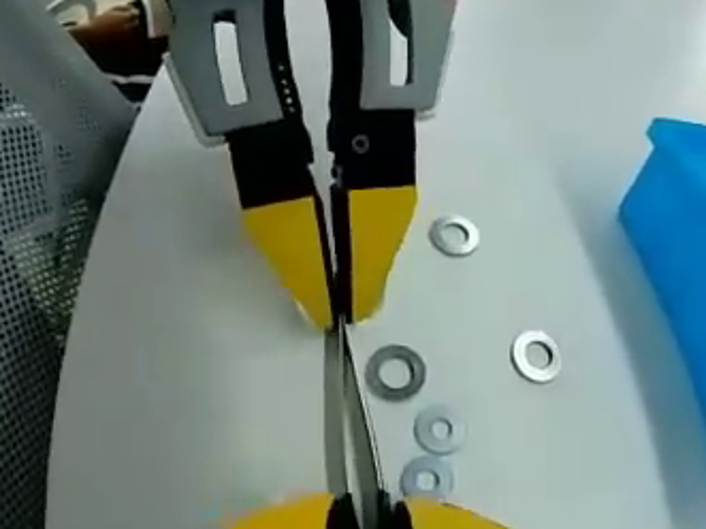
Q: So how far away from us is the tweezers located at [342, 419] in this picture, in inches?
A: 5.2 inches
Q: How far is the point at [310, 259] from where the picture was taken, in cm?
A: 13.1 centimeters
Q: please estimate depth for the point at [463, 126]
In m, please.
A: 0.216 meters
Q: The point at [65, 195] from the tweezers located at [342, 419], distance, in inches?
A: 7.0 inches
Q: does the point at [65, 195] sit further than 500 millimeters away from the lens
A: no
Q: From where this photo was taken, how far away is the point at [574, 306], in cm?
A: 15.8 centimeters
